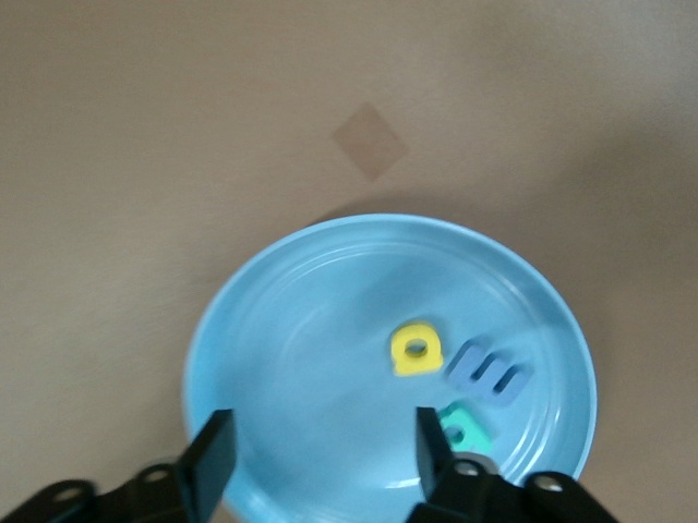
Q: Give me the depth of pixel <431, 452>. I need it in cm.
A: 12.4 centimeters.
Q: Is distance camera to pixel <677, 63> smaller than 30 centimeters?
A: yes
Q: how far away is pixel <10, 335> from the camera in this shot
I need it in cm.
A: It's about 23.7 centimeters away.
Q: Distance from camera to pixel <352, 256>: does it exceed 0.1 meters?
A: yes
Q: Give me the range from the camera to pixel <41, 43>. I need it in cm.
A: Estimated at 19.8 centimeters.
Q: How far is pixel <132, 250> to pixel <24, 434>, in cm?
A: Around 14.1 centimeters.
